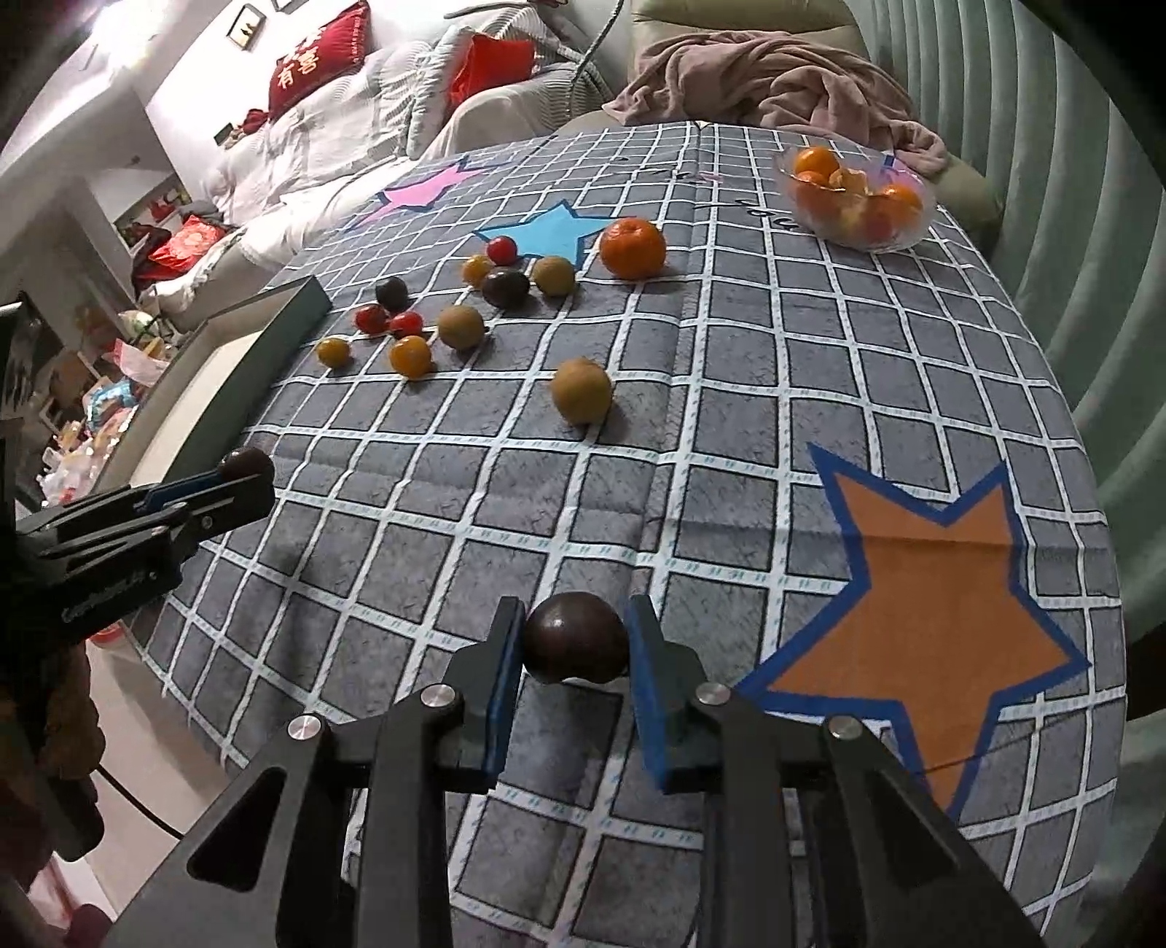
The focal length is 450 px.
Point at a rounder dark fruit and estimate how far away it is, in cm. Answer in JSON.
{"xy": [573, 636], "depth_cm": 10.4}
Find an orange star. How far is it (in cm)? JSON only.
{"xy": [933, 636], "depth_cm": 11.0}
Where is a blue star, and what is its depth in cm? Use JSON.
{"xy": [556, 232], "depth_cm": 29.8}
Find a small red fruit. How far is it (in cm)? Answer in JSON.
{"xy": [503, 251], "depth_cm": 27.2}
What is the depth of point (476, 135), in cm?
75.5
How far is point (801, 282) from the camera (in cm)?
21.5
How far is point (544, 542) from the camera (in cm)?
16.1
